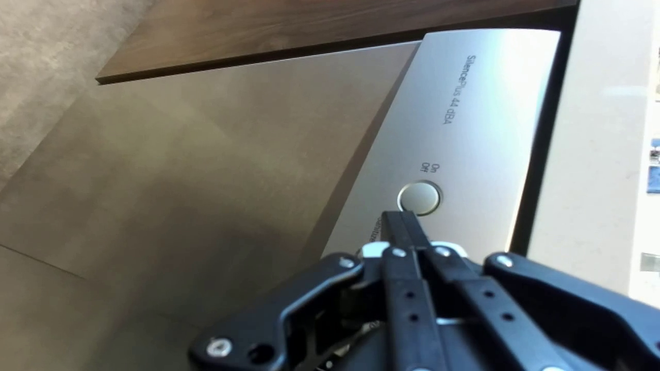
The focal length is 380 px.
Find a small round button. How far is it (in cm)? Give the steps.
Pixel: (420, 194)
Opposite edges: (398, 198), (440, 198)
Span in pixels = 440 - 398 = 42 px
True span ≈ 2.3 cm
Distance = focal length · true span / span in pixels = 380 · 2.3 / 42 = 20.8 cm
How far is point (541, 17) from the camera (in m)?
0.245
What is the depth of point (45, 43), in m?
0.640
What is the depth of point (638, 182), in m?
0.169
